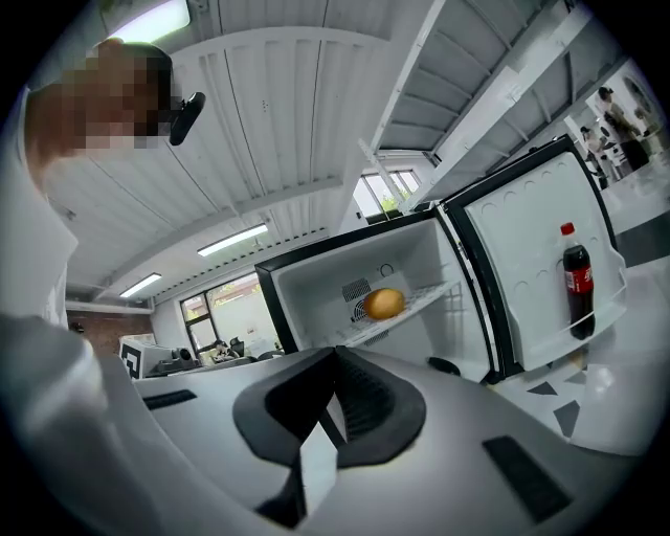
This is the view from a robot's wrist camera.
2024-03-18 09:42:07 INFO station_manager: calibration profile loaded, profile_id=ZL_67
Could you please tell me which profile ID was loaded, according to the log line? ZL_67
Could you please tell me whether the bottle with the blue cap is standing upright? It's upright, but its cap is red.
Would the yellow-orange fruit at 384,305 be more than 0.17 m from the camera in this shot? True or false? true
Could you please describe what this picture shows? A wide-angle view from a gripper shows an open mini fridge with a yellow-orange fruit on its shelf and a bottle of dark drink in its door, while a person in white stands at the left.
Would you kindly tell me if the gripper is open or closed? The gripper looks closed, with the tips of its black fingers meeting.
